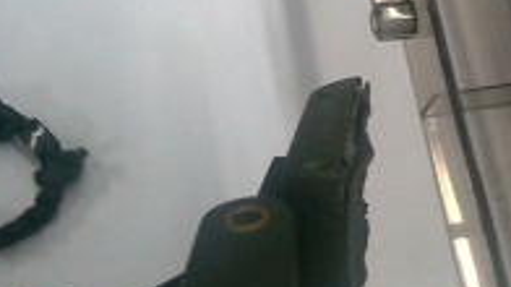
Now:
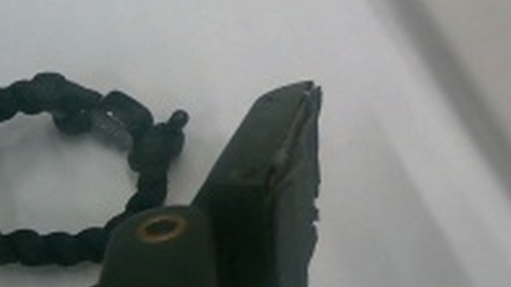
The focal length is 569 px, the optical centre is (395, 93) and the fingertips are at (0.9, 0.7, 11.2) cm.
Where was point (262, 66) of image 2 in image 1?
[167, 110]
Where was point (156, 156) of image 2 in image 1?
[55, 179]
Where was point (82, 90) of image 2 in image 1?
[11, 111]
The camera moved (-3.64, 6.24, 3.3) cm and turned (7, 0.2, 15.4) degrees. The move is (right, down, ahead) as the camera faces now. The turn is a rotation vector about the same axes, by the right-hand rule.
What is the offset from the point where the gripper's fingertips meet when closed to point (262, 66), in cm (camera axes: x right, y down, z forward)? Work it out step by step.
In image 1: (167, 110)
Lens distortion: small
Without the rotation = (167, 110) rotated by (-7, -0.2, -15.4) degrees = (183, 241)
Shift in y = 241 - 66 = 175 px
Pixels from centre = 241 - 93 = 148 px
Depth = (focal length * move down - pixels from centre * move ahead) / shift = (569 * 6.24 - 148 * 3.3) / 175 = (3550.56 - 488.4) / 175 = 3062.16 / 175 = 17.5 cm
Right of the camera = (x - centre x) * depth / focal length = (262 - 395) * 17.5 / 569 = -4.1 cm
Down from the camera = (y - centre y) * depth / focal length = (66 - 93) * 17.5 / 569 = -0.8 cm
From the fingertips = (right, down, depth) - fingertips = (-4.1, -0.8, 17.5) - (0.9, 0.7, 11.2) = (-5.0, -1.5, 6.3) cm
Between the fingers? no
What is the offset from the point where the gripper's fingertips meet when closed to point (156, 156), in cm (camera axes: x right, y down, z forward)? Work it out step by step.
In image 1: (55, 179)
Lens distortion: small
Without the rotation = (55, 179) rotated by (-7, -0.2, -15.4) degrees = (86, 343)
Shift in y = 343 - 156 = 187 px
Pixels from centre = 343 - 93 = 250 px
Depth = (focal length * move down - pixels from centre * move ahead) / shift = (569 * 6.24 - 250 * 3.3) / 187 = (3550.56 - 825) / 187 = 2725.56 / 187 = 14.6 cm
Right of the camera = (x - centre x) * depth / focal length = (156 - 395) * 14.6 / 569 = -6.1 cm
Down from the camera = (y - centre y) * depth / focal length = (156 - 93) * 14.6 / 569 = 1.6 cm
From the fingertips = (right, down, depth) - fingertips = (-6.1, 1.6, 14.6) - (0.9, 0.7, 11.2) = (-7.0, 0.9, 3.4) cm
Between the fingers? no
